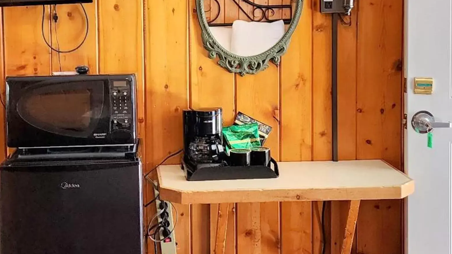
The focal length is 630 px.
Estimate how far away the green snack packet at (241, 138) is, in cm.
244.3
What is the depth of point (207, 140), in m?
2.420
